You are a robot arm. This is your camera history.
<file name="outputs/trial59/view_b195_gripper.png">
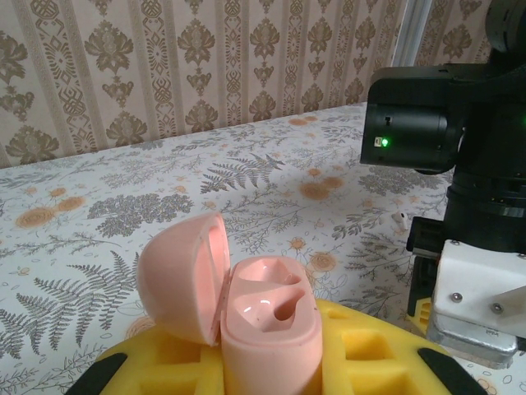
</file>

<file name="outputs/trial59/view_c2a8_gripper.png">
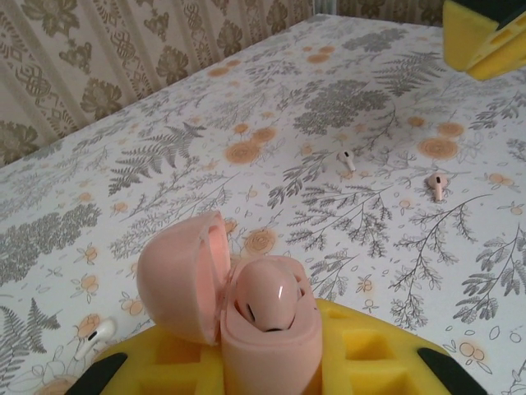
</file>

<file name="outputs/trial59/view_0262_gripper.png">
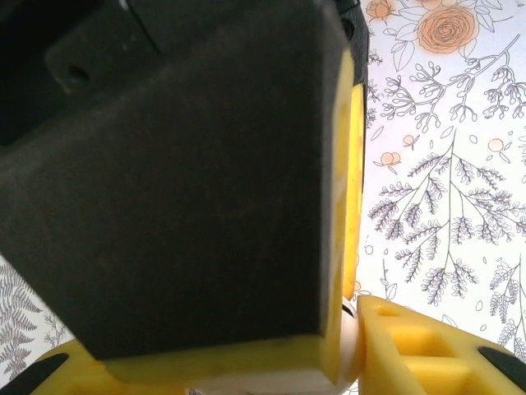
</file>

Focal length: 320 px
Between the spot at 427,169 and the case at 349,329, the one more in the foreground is the case at 349,329.
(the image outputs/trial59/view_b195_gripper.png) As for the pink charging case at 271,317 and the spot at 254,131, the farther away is the spot at 254,131.
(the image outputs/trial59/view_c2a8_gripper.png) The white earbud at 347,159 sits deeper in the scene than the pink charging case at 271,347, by 29 cm.
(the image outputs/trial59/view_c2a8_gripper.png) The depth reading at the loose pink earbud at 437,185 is 29 cm.
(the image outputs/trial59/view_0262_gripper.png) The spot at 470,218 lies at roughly 21 cm from the camera.
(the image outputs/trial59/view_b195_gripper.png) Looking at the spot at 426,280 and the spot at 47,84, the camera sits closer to the spot at 426,280.
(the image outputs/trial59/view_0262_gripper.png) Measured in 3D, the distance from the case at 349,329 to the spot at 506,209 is 19 cm.
